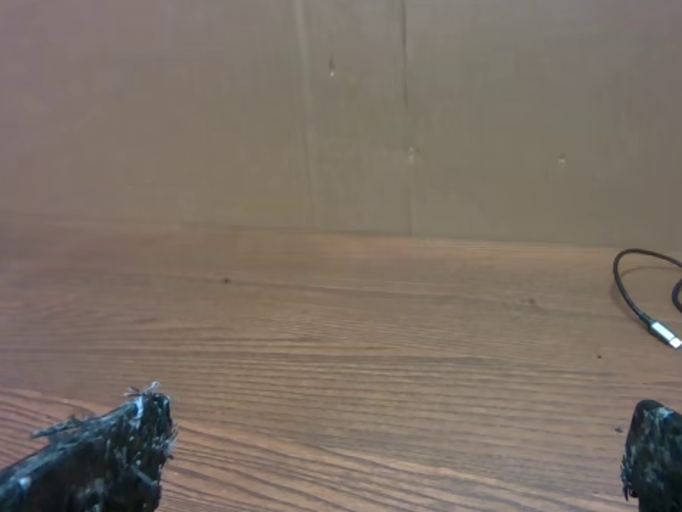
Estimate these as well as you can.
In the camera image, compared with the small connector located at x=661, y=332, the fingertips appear lower.
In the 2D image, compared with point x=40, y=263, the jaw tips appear lower.
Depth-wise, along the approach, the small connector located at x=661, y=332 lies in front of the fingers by 27.8 cm.
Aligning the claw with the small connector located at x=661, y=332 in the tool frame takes 22.9 cm to the right and 16.7 cm down.
